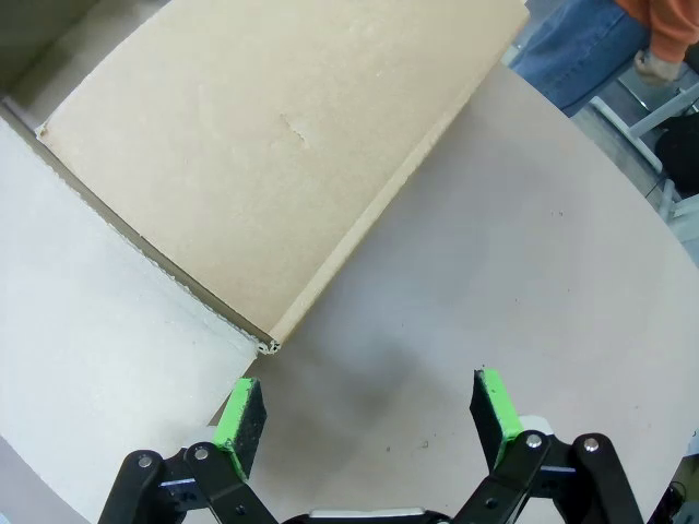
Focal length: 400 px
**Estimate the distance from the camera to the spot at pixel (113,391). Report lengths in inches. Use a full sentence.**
The estimated depth of the spot at pixel (113,391) from the camera is 5.6 inches.

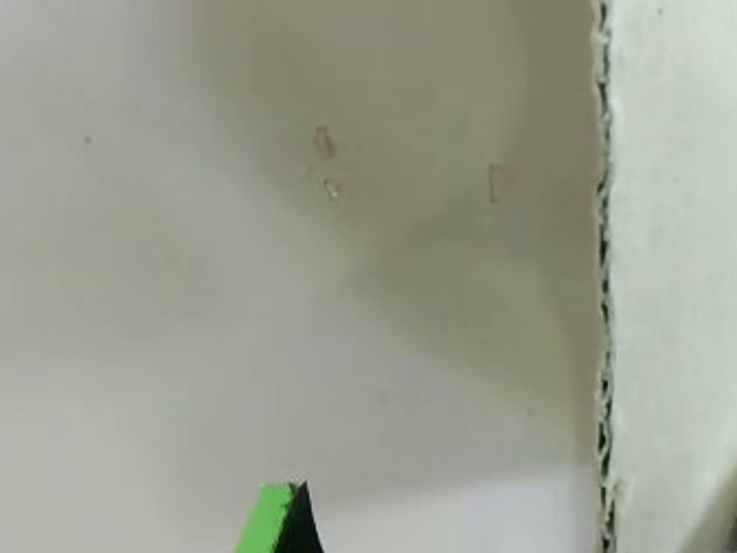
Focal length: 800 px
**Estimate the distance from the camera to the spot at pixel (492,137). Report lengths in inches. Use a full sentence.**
The estimated depth of the spot at pixel (492,137) from the camera is 9.6 inches.

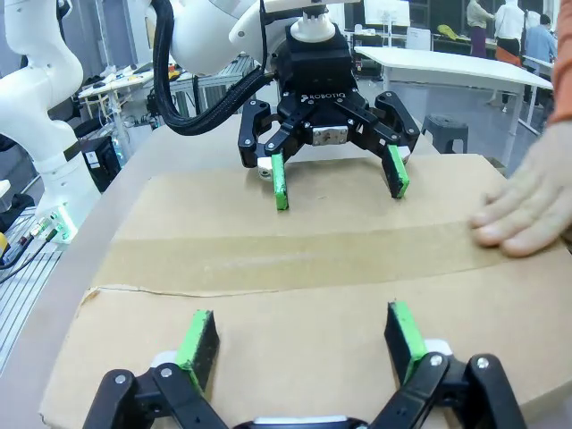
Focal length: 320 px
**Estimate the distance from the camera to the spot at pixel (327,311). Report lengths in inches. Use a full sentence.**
The estimated depth of the spot at pixel (327,311) from the camera is 6.6 inches.

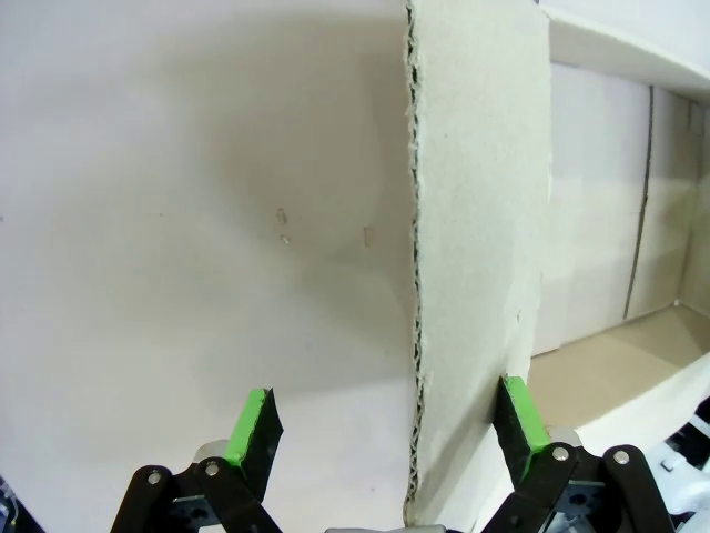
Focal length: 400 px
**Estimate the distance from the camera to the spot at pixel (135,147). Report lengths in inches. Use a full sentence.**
The estimated depth of the spot at pixel (135,147) from the camera is 7.8 inches.

